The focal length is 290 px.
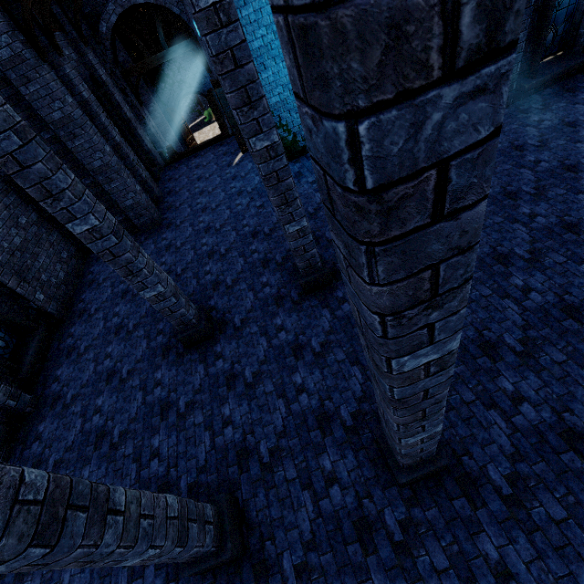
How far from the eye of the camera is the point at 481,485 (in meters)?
3.82

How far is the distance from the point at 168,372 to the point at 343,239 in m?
6.57

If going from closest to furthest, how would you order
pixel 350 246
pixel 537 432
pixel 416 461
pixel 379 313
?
1. pixel 350 246
2. pixel 379 313
3. pixel 416 461
4. pixel 537 432

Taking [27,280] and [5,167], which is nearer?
[5,167]

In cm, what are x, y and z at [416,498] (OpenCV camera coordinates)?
(168, 278, 393)

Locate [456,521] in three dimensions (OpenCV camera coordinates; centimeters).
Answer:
(207, 289, 368)

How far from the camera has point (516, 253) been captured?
5852 millimetres

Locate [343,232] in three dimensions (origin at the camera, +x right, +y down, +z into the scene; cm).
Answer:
(19, -23, 110)

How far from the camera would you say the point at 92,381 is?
7.18 metres

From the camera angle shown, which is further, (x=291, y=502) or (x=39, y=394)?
(x=39, y=394)

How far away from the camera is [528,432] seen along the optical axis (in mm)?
4020

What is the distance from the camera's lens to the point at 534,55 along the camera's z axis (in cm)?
837

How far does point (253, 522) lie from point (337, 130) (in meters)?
5.29

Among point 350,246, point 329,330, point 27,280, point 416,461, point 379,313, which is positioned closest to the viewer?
point 350,246

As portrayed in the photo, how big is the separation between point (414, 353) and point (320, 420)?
3875 millimetres

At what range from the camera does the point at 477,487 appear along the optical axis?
382cm

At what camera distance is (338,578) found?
367 cm

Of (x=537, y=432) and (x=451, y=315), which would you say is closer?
(x=451, y=315)

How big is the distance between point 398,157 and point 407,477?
13.6ft

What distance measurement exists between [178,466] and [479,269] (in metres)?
6.83

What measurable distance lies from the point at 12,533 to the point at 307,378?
4205 millimetres

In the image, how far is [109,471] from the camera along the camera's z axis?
5.54 meters

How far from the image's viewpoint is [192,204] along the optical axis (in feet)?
38.6
